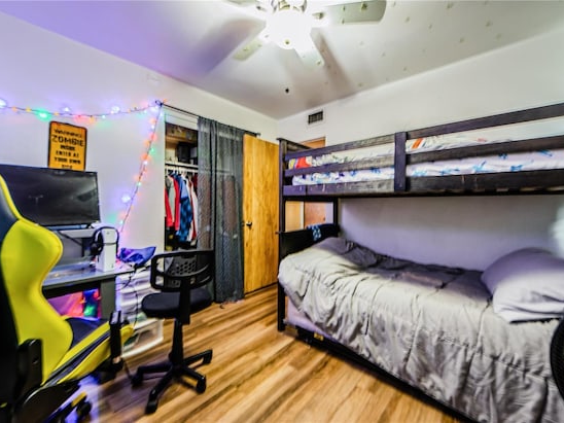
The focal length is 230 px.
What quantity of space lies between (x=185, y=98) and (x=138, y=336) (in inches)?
96.6

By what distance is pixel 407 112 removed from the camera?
8.46ft

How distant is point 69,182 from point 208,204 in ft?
4.11

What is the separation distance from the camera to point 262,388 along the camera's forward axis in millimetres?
1471

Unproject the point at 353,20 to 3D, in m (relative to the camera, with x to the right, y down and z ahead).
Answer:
(0.44, -1.19, 1.45)

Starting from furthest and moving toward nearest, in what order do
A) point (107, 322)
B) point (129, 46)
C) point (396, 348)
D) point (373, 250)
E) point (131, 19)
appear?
1. point (373, 250)
2. point (129, 46)
3. point (131, 19)
4. point (396, 348)
5. point (107, 322)

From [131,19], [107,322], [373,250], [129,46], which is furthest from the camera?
[373,250]

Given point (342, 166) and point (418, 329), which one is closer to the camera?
point (418, 329)

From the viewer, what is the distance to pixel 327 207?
3.39 meters

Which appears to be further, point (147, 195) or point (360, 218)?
point (360, 218)

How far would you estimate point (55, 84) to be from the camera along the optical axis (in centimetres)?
187

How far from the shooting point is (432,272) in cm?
208

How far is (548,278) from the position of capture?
1196 mm

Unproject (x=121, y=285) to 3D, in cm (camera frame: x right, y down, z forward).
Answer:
(-131, 61, 189)

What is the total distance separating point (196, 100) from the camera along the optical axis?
2.75m

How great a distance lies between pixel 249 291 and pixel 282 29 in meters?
2.77

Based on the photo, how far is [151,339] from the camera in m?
1.97

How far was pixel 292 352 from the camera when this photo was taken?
1.85 metres

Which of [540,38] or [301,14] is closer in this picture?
[301,14]

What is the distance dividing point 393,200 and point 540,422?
1927 mm

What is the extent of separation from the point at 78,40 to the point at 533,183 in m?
3.41

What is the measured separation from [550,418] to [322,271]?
1.26 m

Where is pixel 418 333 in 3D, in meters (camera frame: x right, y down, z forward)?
(0.79, 0.71, 1.36)
